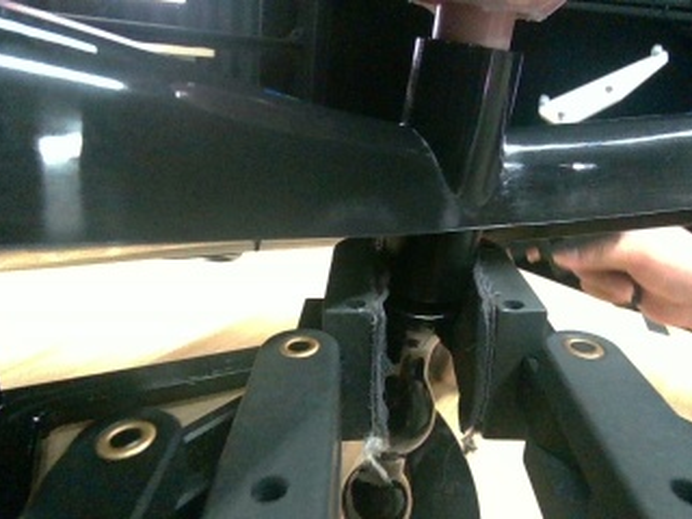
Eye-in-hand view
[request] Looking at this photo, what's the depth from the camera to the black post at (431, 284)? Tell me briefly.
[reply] About 9.1 cm.
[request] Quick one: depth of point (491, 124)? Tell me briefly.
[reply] About 7.7 cm from the camera.
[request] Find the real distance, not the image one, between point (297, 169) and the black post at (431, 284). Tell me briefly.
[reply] Just about 3.9 cm.
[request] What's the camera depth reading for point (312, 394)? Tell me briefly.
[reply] 6.5 cm, roughly.
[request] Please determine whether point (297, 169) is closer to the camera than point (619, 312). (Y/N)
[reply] Y
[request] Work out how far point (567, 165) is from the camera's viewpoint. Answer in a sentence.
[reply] I'd say 8.0 cm.
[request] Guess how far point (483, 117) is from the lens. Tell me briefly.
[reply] Close to 7.6 cm.
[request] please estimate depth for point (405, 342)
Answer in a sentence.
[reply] Its depth is about 9.6 cm.
